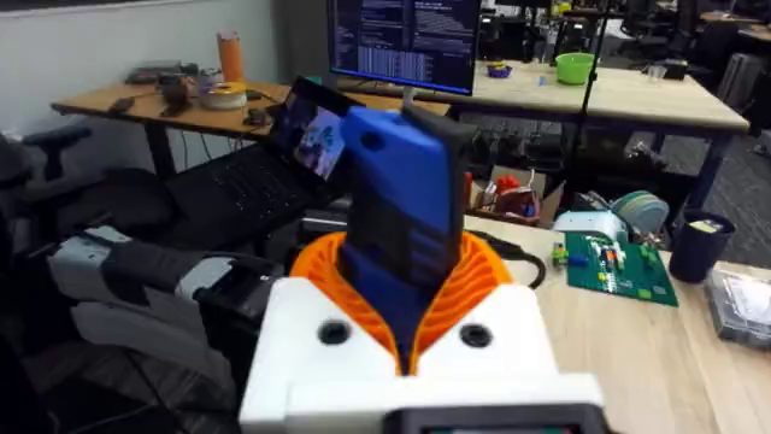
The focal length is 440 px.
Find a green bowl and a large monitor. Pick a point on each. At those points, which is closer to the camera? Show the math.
Green bowl: pixel (574, 62), depth ≈ 263.0 cm
Large monitor: pixel (402, 41), depth ≈ 158.7 cm
Comparison: 158.7 < 263.0
Answer: large monitor
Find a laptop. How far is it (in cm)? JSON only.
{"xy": [242, 194], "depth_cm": 97.7}
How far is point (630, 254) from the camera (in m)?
0.821
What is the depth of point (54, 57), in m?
1.956
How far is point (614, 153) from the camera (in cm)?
261.6
